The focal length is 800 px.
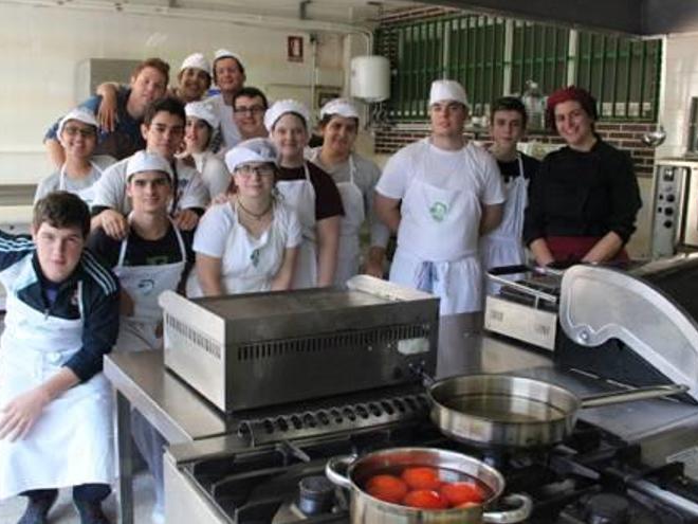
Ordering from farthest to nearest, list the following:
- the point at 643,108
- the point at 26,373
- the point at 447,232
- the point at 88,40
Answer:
the point at 88,40 → the point at 643,108 → the point at 447,232 → the point at 26,373

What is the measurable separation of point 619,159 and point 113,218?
1656mm

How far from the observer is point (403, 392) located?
1497mm

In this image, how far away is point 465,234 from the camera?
290 centimetres

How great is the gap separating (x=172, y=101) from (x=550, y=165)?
4.33 feet

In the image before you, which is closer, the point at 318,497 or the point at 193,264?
the point at 318,497

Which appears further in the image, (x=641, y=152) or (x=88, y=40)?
(x=88, y=40)

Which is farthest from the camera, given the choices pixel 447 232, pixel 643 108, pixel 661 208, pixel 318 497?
pixel 643 108

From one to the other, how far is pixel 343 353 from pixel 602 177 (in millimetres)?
1580

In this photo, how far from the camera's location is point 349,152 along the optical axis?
3.16 metres

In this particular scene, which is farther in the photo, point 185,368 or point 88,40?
point 88,40

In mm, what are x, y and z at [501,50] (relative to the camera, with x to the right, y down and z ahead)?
(1109, -1536, 5848)

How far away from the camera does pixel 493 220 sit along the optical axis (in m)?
3.05

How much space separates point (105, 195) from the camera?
2.59 metres

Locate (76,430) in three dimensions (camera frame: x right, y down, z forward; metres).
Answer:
(-0.83, 0.51, 2.42)

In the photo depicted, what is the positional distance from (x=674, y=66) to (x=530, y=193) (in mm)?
1871

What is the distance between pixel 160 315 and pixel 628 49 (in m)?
3.52

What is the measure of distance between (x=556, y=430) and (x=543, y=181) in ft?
5.86

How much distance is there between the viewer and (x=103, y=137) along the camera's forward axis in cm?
310

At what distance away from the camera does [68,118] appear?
2.75m

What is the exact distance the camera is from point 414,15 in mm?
6777

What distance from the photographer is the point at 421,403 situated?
1373 mm

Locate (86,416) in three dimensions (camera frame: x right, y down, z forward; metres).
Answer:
(-0.80, 0.47, 2.42)
